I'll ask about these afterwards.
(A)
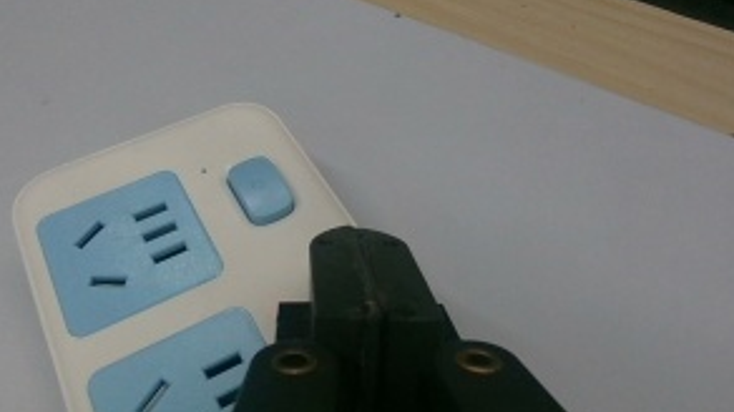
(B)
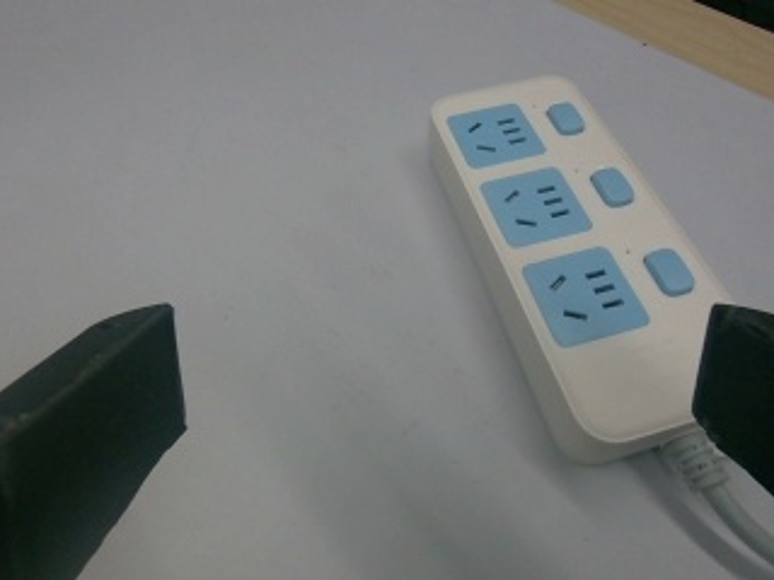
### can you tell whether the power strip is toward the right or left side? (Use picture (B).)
right

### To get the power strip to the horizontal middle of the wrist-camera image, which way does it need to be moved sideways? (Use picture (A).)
right

